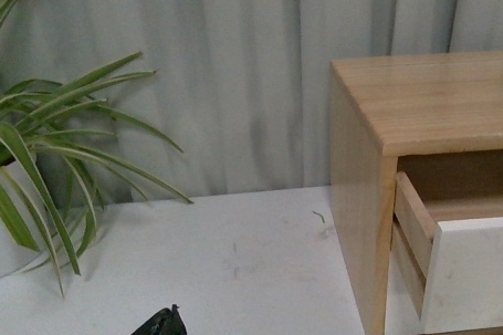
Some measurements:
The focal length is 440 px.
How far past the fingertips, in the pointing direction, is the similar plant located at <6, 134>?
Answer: 0.306 m
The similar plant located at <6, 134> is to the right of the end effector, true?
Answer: no
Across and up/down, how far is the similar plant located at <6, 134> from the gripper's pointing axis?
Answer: left: 0.286 m and down: 0.074 m
